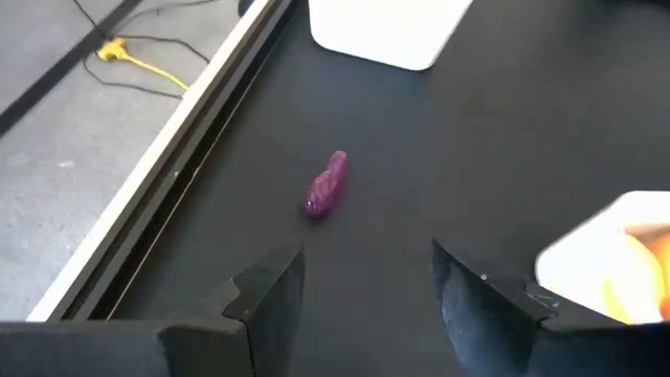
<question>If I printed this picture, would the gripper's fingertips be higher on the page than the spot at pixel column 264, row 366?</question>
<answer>yes</answer>
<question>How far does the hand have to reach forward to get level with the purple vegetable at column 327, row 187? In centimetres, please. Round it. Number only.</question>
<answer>13</answer>
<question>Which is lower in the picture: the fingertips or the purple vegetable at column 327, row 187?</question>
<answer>the fingertips</answer>
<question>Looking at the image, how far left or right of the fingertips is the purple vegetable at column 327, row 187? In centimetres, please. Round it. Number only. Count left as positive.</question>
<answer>2</answer>
